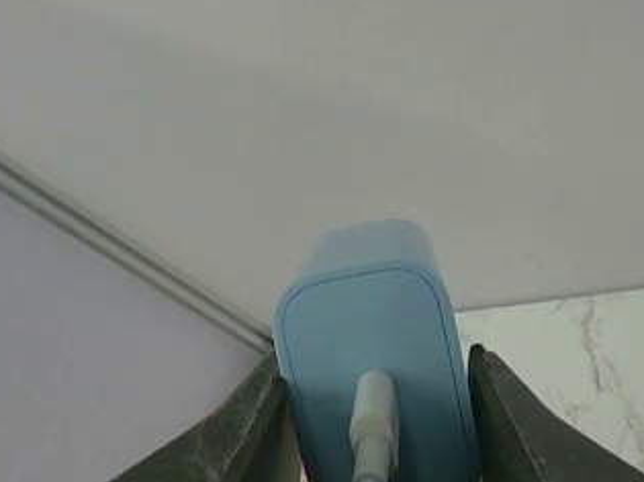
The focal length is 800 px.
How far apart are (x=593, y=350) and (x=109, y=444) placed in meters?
0.58

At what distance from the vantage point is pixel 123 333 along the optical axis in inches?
39.54

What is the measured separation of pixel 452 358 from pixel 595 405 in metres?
0.59

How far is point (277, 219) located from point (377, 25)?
326 mm

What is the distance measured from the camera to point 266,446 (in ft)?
0.34

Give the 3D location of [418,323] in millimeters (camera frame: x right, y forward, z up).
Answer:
(15, 125, -13)

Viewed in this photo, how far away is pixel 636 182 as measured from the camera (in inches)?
22.99

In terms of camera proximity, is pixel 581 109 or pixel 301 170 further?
pixel 301 170

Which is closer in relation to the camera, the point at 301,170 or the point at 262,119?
the point at 262,119

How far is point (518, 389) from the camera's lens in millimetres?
118

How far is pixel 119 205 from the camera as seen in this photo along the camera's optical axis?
36.61 inches

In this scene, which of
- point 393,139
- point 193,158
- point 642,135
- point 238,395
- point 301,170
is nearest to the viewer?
point 238,395

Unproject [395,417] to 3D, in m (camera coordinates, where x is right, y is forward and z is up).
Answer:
(0.011, 0.120, -0.027)

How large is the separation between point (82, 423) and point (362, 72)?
23.03 inches

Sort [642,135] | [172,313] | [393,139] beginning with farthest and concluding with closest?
[172,313]
[393,139]
[642,135]

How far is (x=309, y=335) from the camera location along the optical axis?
0.418ft

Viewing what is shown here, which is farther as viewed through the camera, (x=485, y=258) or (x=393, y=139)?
(x=485, y=258)

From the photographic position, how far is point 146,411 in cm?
100.8

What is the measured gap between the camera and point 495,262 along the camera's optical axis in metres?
0.76

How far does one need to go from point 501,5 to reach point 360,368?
1.356ft

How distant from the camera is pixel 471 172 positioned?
25.50 inches

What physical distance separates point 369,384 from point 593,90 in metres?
0.45

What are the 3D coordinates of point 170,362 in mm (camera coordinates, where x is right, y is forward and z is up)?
(-191, 1039, -155)
